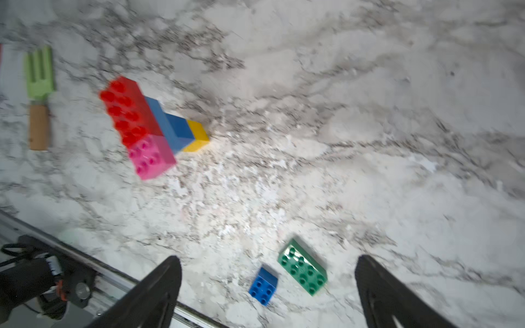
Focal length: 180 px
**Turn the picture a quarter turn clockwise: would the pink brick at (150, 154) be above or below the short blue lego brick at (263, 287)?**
Above

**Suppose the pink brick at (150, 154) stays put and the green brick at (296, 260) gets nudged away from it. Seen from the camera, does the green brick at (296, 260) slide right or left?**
Right

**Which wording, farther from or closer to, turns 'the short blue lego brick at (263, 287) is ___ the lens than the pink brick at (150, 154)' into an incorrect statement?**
Closer to

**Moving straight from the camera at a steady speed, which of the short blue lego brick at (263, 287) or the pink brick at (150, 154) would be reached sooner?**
The pink brick

